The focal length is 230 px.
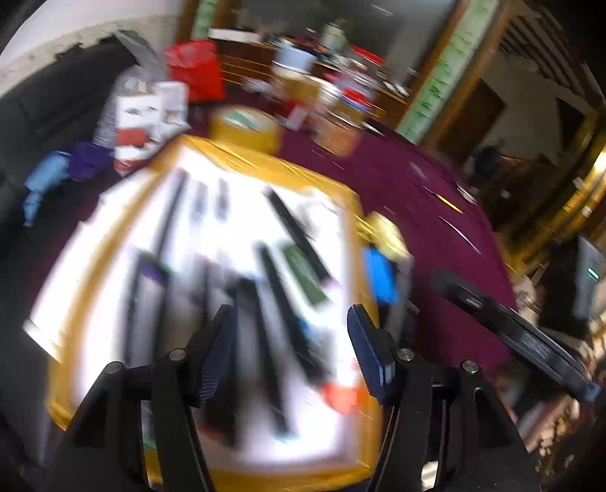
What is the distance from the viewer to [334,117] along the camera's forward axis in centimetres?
36.9

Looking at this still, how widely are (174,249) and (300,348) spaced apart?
139 millimetres

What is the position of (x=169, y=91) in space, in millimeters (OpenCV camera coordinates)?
(-528, -681, 734)

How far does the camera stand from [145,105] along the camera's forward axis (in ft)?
1.792

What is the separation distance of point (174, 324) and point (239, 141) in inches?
10.21

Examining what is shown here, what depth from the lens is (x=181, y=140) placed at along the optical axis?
23.1cm

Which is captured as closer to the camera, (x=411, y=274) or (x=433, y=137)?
(x=411, y=274)

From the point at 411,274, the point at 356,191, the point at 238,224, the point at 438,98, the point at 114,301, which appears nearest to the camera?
the point at 114,301

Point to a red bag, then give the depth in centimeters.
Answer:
[197,74], 72.0 centimeters

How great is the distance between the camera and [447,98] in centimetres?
94.9

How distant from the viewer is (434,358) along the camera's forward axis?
0.230m

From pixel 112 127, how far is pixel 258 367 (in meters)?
1.078

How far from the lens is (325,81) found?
1.472 feet

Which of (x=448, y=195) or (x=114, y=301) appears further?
(x=448, y=195)

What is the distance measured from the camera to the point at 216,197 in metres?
0.247

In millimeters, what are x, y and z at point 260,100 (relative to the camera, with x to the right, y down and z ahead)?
(-75, -351, 469)

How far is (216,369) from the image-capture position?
81mm

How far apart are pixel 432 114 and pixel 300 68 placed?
122.2 cm
